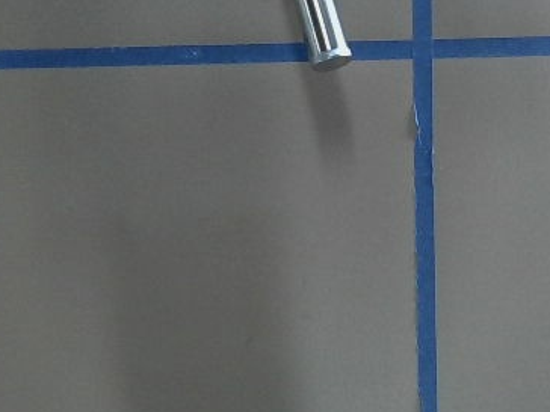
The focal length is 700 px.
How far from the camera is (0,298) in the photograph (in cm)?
38.5

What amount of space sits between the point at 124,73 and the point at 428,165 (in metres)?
0.165

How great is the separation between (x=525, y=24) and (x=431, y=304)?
0.152m

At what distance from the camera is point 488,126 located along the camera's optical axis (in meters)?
0.350

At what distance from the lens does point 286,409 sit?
1.212 ft

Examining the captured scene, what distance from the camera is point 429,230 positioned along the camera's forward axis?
35.6 centimetres

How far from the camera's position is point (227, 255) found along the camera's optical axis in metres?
0.370

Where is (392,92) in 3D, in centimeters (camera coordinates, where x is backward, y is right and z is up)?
(-35.6, 6.0, 5.9)

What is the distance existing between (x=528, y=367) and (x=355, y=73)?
0.580ft

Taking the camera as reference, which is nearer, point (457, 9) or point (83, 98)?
point (457, 9)

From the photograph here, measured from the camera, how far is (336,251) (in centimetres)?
36.3

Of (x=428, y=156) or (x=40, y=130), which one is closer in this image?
(x=428, y=156)

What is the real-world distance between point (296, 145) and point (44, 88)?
0.135 m

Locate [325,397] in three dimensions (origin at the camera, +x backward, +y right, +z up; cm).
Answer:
(-36.7, 2.7, -10.0)

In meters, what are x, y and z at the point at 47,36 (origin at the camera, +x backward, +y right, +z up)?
(-0.376, -0.118, 0.089)

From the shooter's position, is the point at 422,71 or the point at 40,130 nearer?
the point at 422,71

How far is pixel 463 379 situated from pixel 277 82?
0.598 ft

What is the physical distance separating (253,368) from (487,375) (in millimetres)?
122

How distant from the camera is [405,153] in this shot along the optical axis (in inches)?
14.03

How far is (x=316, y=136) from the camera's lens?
362mm

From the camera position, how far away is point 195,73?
1.207 feet
